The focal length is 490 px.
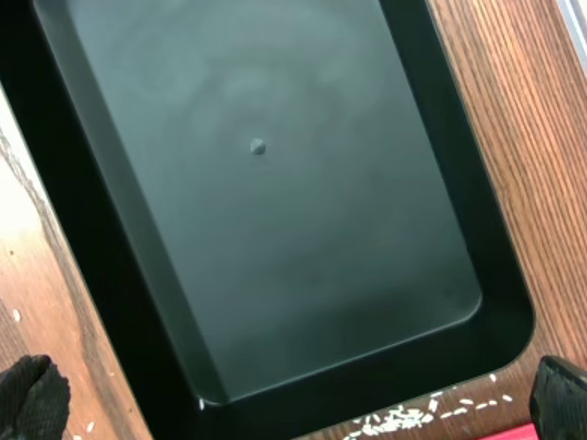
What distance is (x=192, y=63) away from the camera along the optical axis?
252 mm

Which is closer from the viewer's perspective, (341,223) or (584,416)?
(584,416)

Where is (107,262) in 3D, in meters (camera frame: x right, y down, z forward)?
(-0.094, 0.021, 0.247)

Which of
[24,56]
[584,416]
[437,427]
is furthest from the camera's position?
[437,427]

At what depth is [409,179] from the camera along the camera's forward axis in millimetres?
253

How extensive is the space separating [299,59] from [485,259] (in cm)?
13.9

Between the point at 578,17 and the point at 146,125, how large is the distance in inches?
8.93

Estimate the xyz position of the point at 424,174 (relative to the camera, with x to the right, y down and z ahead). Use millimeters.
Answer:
(68, -23, 252)

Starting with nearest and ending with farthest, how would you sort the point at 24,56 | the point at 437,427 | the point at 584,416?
the point at 584,416 → the point at 24,56 → the point at 437,427

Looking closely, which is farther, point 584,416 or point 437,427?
point 437,427

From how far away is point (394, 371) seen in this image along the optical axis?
0.250 m

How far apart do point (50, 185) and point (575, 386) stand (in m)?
0.224

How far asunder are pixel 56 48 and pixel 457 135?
0.689ft

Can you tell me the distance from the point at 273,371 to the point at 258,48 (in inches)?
6.82

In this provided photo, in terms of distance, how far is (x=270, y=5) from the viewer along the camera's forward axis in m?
0.246

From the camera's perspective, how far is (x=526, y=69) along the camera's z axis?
0.244 m

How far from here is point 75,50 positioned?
0.254 metres

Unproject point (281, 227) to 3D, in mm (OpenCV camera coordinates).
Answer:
(-6, 4, 260)

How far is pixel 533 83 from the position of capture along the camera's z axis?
24.4 centimetres

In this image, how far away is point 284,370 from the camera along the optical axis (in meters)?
0.270

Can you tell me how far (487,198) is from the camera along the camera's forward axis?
22.1 cm

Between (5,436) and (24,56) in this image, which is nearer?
(5,436)

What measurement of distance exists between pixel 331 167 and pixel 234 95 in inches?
2.46
